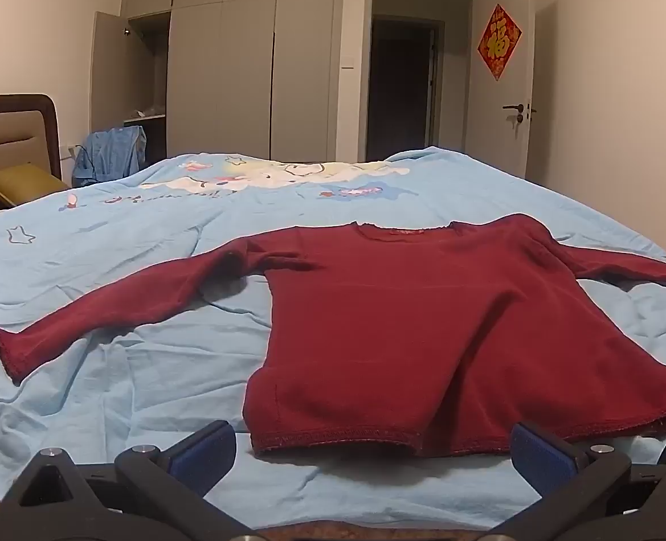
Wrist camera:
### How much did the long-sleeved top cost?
The photo doesn't show its price, so I can't tell.

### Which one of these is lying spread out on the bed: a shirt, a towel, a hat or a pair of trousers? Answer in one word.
Shirt

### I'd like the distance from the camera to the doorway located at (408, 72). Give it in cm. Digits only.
435

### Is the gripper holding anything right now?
No, nothing

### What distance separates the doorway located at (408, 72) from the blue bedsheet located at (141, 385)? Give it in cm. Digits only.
474

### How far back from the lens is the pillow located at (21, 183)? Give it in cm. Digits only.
150

